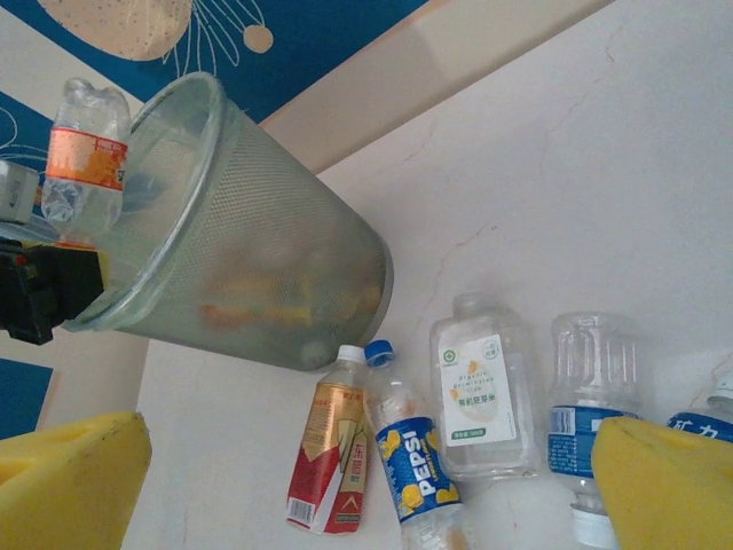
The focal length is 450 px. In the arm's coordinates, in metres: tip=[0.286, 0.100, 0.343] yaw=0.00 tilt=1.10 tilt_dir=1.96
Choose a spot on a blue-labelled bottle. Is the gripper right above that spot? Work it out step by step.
Blue-labelled bottle: pixel (584, 418)
Where the gripper would land: (637, 496)
Gap right in the picture ≈ -0.012 m
Gap up in the picture ≈ 0.047 m
Picture right, in the arm's axes = (cos(yaw), sin(yaw)) = (cos(0.00), sin(0.00)) = (1.000, 0.000)
Picture up, in the arm's axes = (-sin(yaw), cos(yaw)) = (0.000, 1.000)
Move = gap right · picture right + gap up · picture up = -0.012 · (1.000, 0.000) + 0.047 · (0.000, 1.000) = (-0.012, 0.047) m
Target = tip + move = (0.286, 0.100) + (-0.012, 0.047) = (0.274, 0.147) m
Distance to move = √((-0.012)² + 0.047²) = 0.049 m
Lined up (within 0.02 m)? 0.049 ≥ 0.02, so no
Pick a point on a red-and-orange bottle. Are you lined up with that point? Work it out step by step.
Red-and-orange bottle: pixel (332, 458)
Where the gripper would land: (637, 496)
Gap right in the picture ≈ -0.245 m
Gap up in the picture ≈ 0.035 m
Picture right, in the arm's axes = (cos(yaw), sin(yaw)) = (cos(0.00), sin(0.00)) = (1.000, 0.000)
Picture up, in the arm's axes = (-sin(yaw), cos(yaw)) = (0.000, 1.000)
Move = gap right · picture right + gap up · picture up = -0.245 · (1.000, 0.000) + 0.035 · (0.000, 1.000) = (-0.245, 0.035) m
Target = tip + move = (0.286, 0.100) + (-0.245, 0.035) = (0.041, 0.135) m
Distance to move = √((-0.245)² + 0.035²) = 0.247 m
Lined up (within 0.02 m)? 0.247 ≥ 0.02, so no
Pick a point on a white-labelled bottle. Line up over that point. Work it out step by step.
White-labelled bottle: pixel (481, 390)
Where the gripper would land: (637, 496)
Gap right in the picture ≈ -0.090 m
Gap up in the picture ≈ 0.081 m
Picture right, in the arm's axes = (cos(yaw), sin(yaw)) = (cos(0.00), sin(0.00)) = (1.000, 0.000)
Picture up, in the arm's axes = (-sin(yaw), cos(yaw)) = (0.000, 1.000)
Move = gap right · picture right + gap up · picture up = -0.090 · (1.000, 0.000) + 0.081 · (0.000, 1.000) = (-0.090, 0.081) m
Target = tip + move = (0.286, 0.100) + (-0.090, 0.081) = (0.196, 0.181) m
Distance to move = √((-0.090)² + 0.081²) = 0.121 m
Already lined up (within 0.02 m)? 0.121 ≥ 0.02, so no
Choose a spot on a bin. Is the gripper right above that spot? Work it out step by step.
Bin: pixel (252, 264)
Where the gripper would land: (637, 496)
Gap right in the picture ≈ -0.215 m
Gap up in the picture ≈ 0.173 m
Picture right, in the arm's axes = (cos(yaw), sin(yaw)) = (cos(0.00), sin(0.00)) = (1.000, 0.000)
Picture up, in the arm's axes = (-sin(yaw), cos(yaw)) = (0.000, 1.000)
Move = gap right · picture right + gap up · picture up = -0.215 · (1.000, 0.000) + 0.173 · (0.000, 1.000) = (-0.215, 0.173) m
Target = tip + move = (0.286, 0.100) + (-0.215, 0.173) = (0.071, 0.273) m
Distance to move = √((-0.215)² + 0.173²) = 0.276 m
Lined up (within 0.02 m)? 0.276 ≥ 0.02, so no
